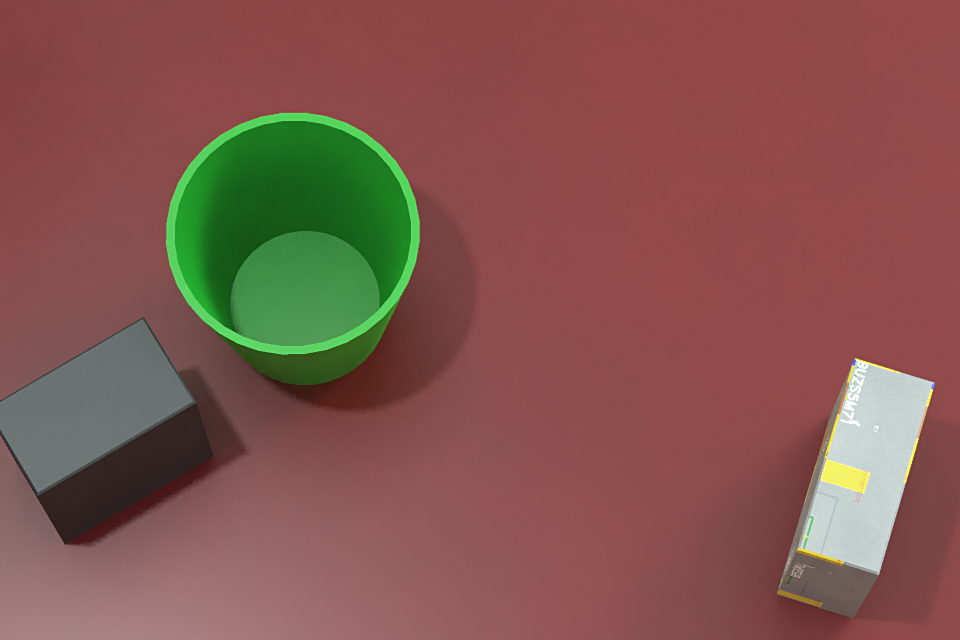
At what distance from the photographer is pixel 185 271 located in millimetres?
1161

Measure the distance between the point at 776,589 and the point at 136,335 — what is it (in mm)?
256

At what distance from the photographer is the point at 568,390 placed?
4.046 feet

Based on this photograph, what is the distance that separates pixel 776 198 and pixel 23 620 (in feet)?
1.07

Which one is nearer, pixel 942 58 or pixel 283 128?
pixel 283 128

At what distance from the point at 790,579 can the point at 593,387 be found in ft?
0.36

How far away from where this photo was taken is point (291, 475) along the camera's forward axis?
122.4cm

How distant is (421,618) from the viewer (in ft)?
3.97

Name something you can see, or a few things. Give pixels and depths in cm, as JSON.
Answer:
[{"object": "cup", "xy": [294, 243], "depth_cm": 124.5}]

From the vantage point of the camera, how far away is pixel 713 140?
1.26 meters

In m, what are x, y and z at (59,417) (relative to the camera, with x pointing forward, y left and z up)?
(1.146, 0.147, -0.034)

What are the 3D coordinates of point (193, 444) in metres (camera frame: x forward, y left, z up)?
(1.194, 0.104, -0.045)

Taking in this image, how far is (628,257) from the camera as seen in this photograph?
1.25 meters

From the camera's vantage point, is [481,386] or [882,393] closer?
[882,393]

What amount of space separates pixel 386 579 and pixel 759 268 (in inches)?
7.29

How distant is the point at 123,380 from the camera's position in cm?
115.0

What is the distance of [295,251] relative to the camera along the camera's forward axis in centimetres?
124.4
